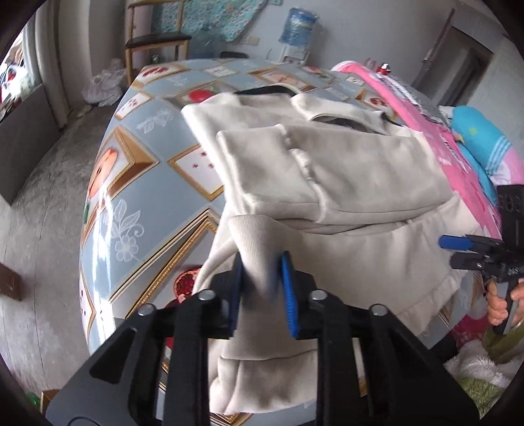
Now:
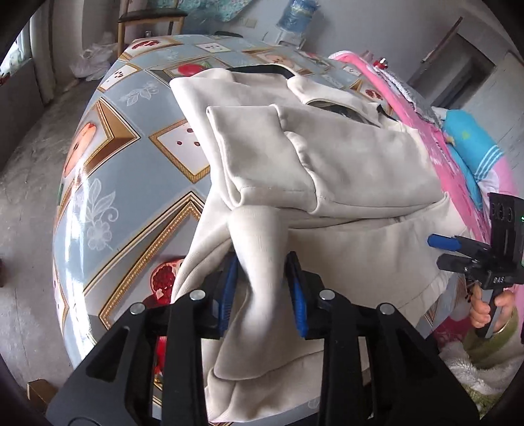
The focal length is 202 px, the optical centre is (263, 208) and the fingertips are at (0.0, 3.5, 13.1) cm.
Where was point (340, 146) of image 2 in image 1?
[344, 158]
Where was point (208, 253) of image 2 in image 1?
[222, 261]
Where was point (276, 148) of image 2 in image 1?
[282, 165]
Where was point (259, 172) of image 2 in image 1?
[268, 188]
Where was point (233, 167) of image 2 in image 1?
[244, 185]
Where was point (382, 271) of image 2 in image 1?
[390, 273]
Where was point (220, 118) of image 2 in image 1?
[230, 142]
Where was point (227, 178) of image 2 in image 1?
[239, 195]
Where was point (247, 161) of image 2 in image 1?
[256, 178]
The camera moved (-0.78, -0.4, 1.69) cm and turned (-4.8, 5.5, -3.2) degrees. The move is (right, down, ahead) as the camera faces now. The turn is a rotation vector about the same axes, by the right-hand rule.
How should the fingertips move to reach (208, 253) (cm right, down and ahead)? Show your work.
Same point in image 1: (222, 261)
Lens distortion: small
Without the rotation = (222, 261) rotated by (4.8, -5.5, 3.2) degrees = (200, 241)
Shift in y = 241 − 253 = -12 px
Pixels from centre = 241 − 208 = 33 px
Depth = (focal length × move down − pixels from centre × move ahead) / shift = (202 × (-0.4) − 33 × 1.69) / (-12) = (-80.8 − 55.77) / (-12) = -136.57 / (-12) = 11.4 cm
Right of the camera = (x − centre x) × depth / focal length = (208 − 263) × 11.4 / 202 = -3.1 cm
Down from the camera = (y − centre y) × depth / focal length = (253 − 208) × 11.4 / 202 = 2.5 cm
Offset = (right, down, depth) − fingertips = (-3.1, 2.5, 11.4) − (0.0, 3.5, 13.1) = (-3.1, -1.0, -1.7) cm
Between the fingers? maybe
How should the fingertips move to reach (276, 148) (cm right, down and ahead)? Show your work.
Same point in image 1: (282, 165)
Lens distortion: small
Without the rotation = (282, 165) rotated by (4.8, -5.5, 3.2) degrees = (266, 148)
Shift in x = 266 − 276 = -10 px
Pixels from centre = 266 − 263 = 3 px
Depth = (focal length × move right − pixels from centre × move ahead) / shift = (202 × (-0.78) − 3 × 1.69) / (-10) = (-157.56 − 5.07) / (-10) = -162.63 / (-10) = 16.3 cm
Right of the camera ≈ 1.1 cm
Down from the camera ≈ -5.0 cm
Offset = (right, down, depth) − fingertips = (1.1, -5.0, 16.3) − (0.0, 3.5, 13.1) = (1.1, -8.5, 3.2) cm
Between the fingers? no
